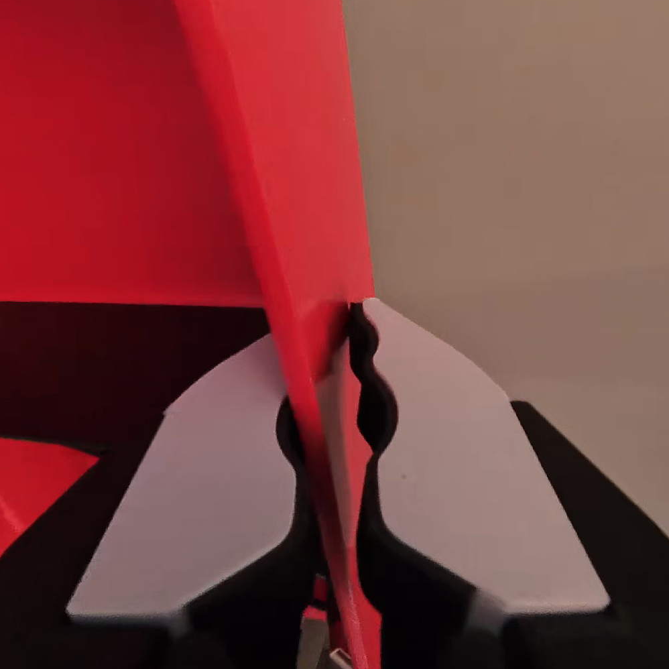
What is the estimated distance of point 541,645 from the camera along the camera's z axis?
0.06 meters

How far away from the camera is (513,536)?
0.235 feet

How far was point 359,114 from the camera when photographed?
0.34 metres

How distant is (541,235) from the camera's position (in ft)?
1.16

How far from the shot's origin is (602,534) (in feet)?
0.24

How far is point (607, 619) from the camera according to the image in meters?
0.06

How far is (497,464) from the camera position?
83 millimetres

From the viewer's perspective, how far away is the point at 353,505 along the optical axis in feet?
0.45
